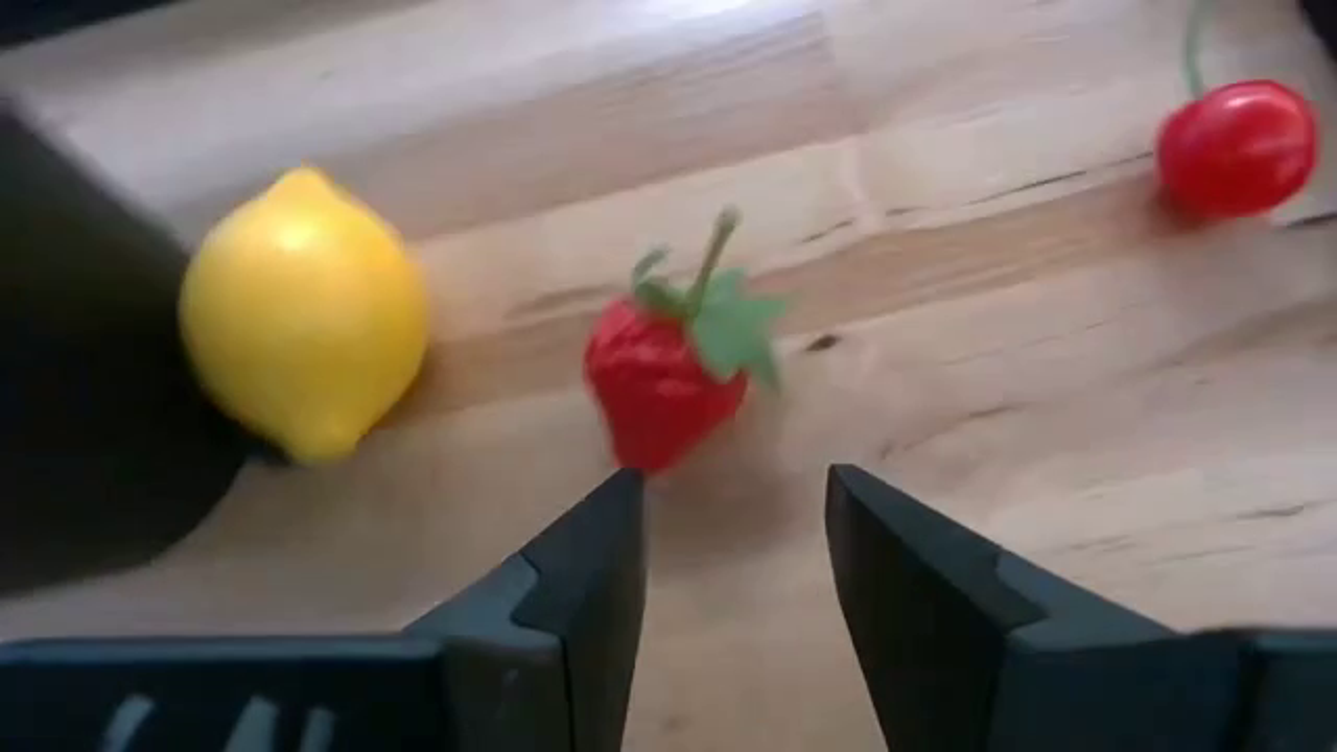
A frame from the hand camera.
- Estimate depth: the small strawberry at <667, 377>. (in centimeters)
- It's roughly 12.5 centimeters from the lens.
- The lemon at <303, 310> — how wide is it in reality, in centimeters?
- Something like 4.8 centimeters.
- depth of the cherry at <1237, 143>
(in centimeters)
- Around 12.8 centimeters.
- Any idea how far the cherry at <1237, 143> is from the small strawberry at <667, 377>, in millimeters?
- Looks like 117 millimeters.
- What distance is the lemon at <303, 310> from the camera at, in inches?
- 5.0 inches, roughly.
